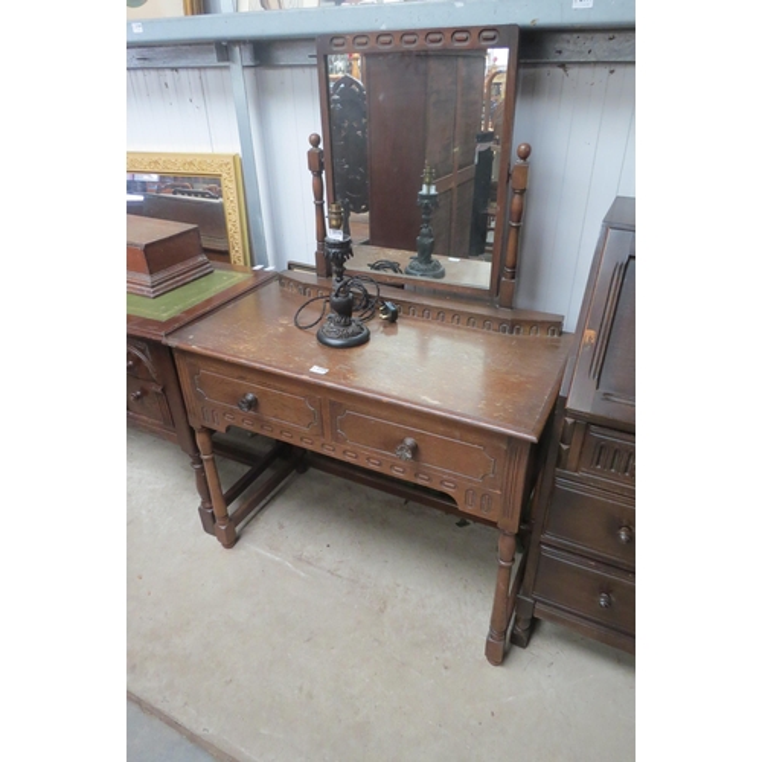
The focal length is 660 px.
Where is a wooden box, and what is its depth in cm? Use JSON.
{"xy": [162, 255], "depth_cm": 187.9}
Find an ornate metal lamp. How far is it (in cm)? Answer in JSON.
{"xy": [340, 290], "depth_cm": 155.8}
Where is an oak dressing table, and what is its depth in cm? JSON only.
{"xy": [447, 331], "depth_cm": 163.5}
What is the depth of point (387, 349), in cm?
155.2
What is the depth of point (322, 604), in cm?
179.7
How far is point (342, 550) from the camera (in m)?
1.962
